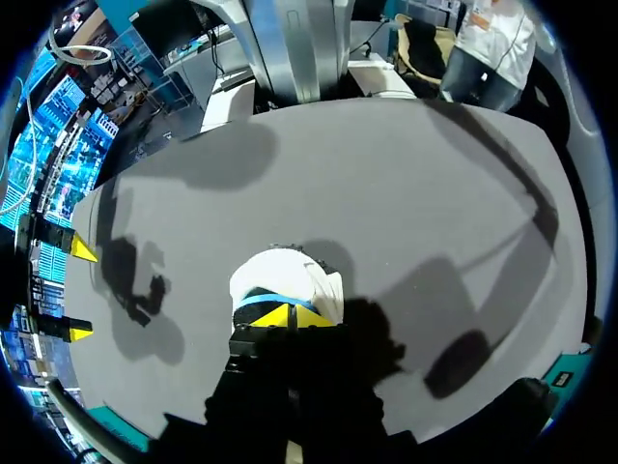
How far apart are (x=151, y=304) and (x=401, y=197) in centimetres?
38.1

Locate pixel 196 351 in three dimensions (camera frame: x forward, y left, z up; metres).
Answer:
(0.206, 0.137, -0.155)

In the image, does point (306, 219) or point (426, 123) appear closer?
point (306, 219)

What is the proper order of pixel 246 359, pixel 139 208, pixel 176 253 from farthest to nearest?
pixel 139 208 → pixel 176 253 → pixel 246 359

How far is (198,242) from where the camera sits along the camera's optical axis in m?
0.250

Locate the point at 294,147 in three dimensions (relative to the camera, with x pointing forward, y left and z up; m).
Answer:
(0.272, 0.012, 0.118)

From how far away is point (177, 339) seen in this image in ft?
0.698

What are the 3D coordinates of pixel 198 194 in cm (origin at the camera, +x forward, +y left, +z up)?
(27.3, 15.4, 5.4)

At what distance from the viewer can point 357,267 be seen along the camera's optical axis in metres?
0.214

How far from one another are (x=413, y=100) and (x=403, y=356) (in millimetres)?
403

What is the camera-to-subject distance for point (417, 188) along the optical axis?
0.230 m

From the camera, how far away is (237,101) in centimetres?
65.3

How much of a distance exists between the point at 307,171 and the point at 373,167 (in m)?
0.086

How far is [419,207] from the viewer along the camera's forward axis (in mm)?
222

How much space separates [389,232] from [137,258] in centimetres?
38.0

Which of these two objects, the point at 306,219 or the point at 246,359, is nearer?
the point at 246,359

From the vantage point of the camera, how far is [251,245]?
0.238 metres

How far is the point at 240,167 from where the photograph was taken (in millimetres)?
275

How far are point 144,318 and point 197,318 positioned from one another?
117 millimetres

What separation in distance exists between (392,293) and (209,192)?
27.2 centimetres

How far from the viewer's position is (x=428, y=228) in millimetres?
213

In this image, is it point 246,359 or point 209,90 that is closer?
point 246,359

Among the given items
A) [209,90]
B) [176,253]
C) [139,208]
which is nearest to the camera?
[176,253]
